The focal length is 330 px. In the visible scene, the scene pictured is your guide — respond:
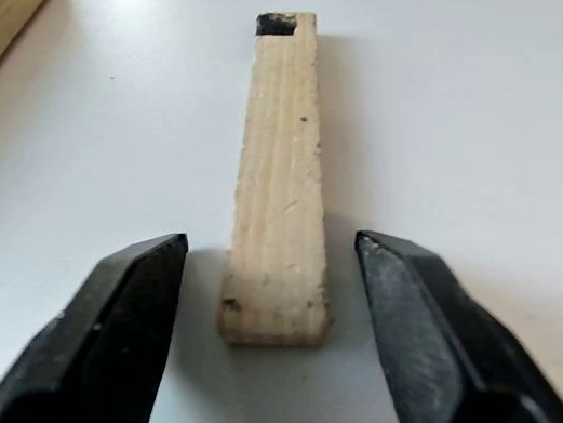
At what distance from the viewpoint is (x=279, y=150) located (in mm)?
107

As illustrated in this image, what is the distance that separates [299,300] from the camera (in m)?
0.08

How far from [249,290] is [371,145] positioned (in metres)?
0.07

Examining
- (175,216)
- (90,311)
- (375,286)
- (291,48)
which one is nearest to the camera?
(90,311)

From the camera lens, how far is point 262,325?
0.08m

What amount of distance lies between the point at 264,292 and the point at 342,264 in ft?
0.08

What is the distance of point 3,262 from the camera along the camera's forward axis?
3.98 inches

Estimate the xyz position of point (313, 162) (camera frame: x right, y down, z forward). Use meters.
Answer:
(0.010, -0.015, 0.103)

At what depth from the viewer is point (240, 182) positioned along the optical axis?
4.12 inches

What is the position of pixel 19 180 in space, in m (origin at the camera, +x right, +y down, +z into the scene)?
(-0.094, -0.011, 0.118)

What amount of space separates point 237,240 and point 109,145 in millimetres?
71

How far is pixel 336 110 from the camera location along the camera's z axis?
13.3cm

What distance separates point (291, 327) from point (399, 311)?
2.5cm

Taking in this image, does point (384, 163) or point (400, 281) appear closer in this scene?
point (400, 281)

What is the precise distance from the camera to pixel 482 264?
0.316 feet

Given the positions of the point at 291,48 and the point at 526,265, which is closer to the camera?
the point at 526,265

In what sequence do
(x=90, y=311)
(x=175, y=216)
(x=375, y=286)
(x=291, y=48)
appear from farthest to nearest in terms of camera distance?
(x=291, y=48) > (x=175, y=216) > (x=375, y=286) > (x=90, y=311)

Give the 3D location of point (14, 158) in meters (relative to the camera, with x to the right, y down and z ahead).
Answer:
(-0.100, -0.020, 0.124)

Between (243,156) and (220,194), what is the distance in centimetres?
1.5

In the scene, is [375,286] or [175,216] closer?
[375,286]

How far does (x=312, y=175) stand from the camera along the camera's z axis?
0.10 meters

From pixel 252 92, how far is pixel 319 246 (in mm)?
62

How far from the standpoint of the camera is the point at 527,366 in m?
0.05
